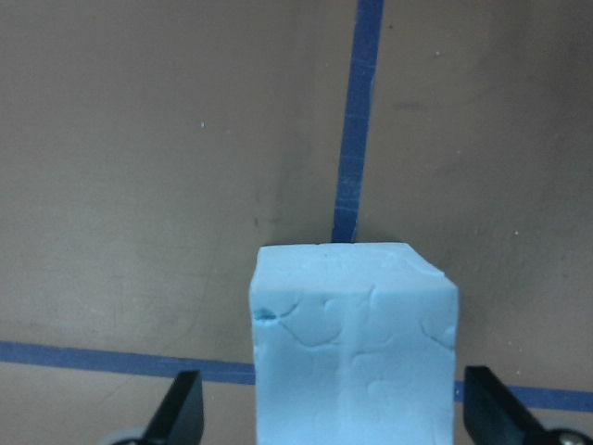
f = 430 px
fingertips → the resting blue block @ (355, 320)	48mm
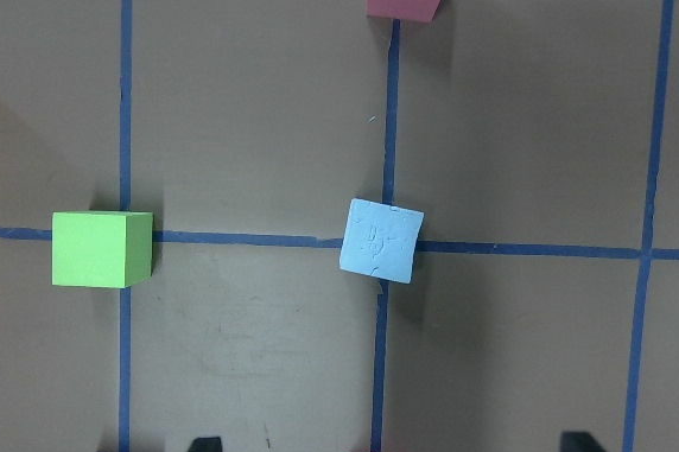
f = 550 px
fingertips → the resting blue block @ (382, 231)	303mm
